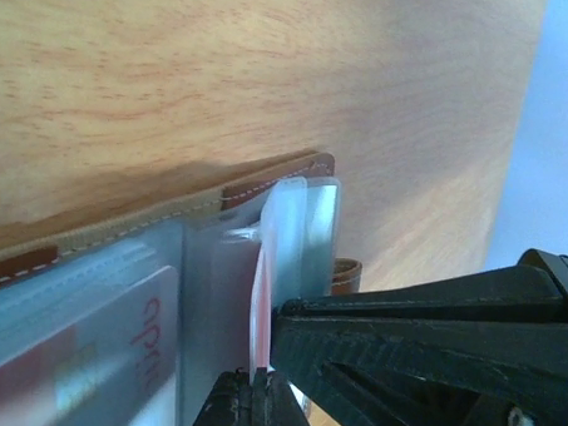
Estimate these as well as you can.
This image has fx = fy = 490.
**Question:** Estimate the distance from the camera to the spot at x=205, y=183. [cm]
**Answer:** 11.1 cm

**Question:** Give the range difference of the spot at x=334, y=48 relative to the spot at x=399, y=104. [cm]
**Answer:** -6.0 cm

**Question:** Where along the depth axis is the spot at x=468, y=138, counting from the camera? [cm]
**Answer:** 34.7 cm

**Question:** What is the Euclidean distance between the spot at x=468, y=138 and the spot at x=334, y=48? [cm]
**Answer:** 22.6 cm

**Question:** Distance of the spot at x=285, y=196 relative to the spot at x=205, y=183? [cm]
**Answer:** 2.6 cm

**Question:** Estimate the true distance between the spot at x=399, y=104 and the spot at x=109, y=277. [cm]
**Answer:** 16.2 cm

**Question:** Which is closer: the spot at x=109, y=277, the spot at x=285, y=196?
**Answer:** the spot at x=109, y=277

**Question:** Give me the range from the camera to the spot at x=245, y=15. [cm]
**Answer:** 11.0 cm

